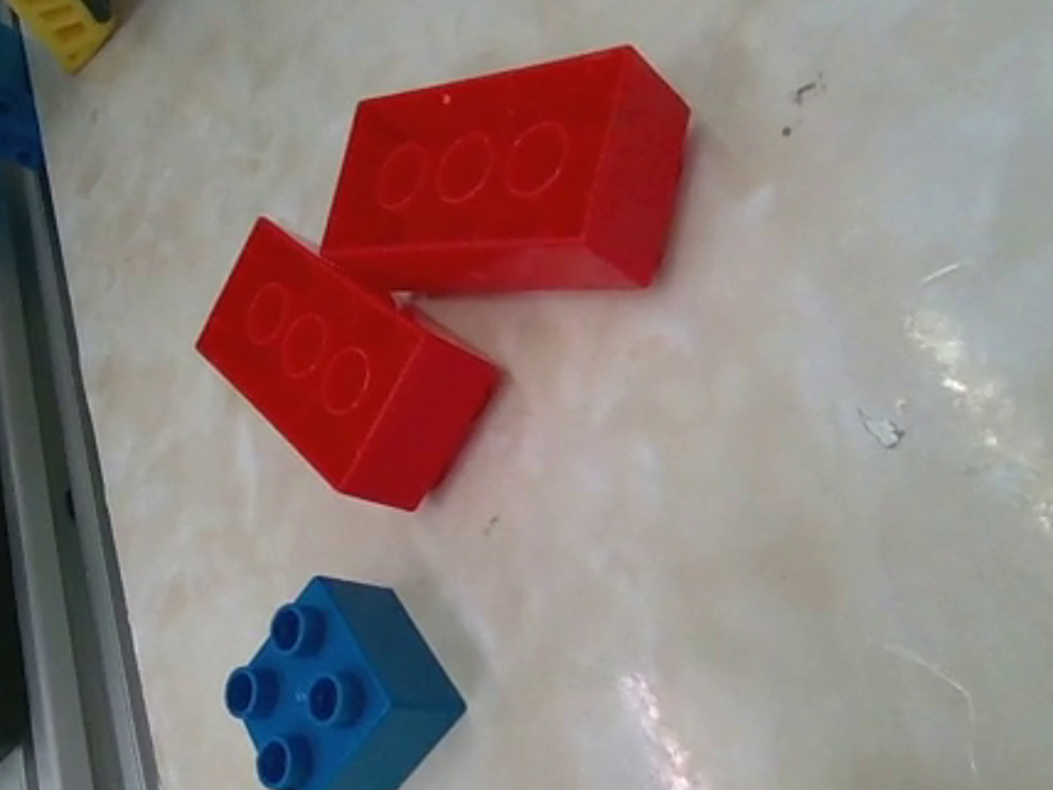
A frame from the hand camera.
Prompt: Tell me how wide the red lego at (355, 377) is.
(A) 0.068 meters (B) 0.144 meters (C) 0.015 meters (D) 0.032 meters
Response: D

